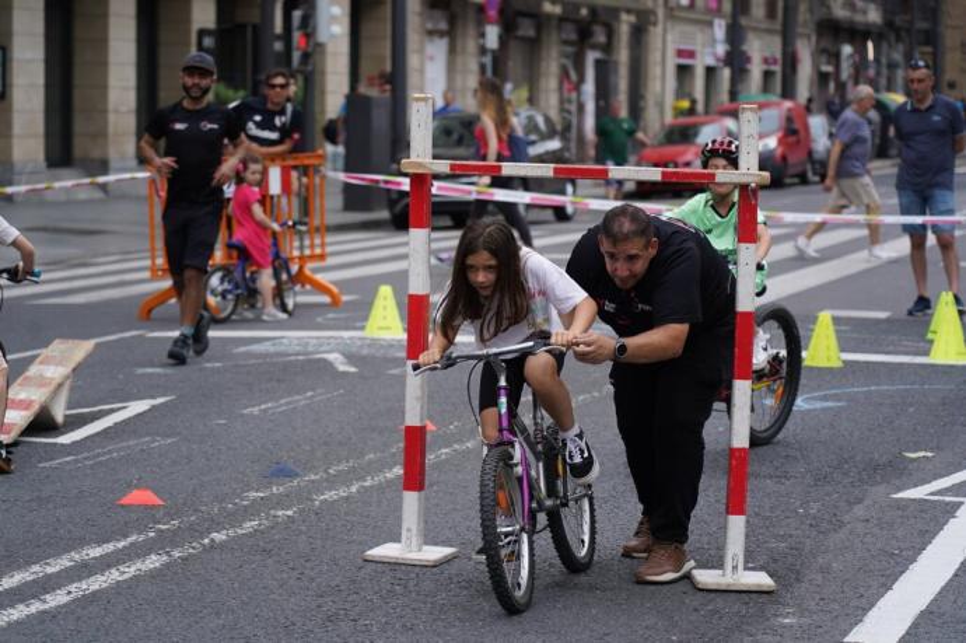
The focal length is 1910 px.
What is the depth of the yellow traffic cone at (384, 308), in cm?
1332.8
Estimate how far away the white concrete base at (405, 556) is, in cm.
675.0
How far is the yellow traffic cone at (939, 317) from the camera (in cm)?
1235.9
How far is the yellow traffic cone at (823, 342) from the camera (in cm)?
1186.7
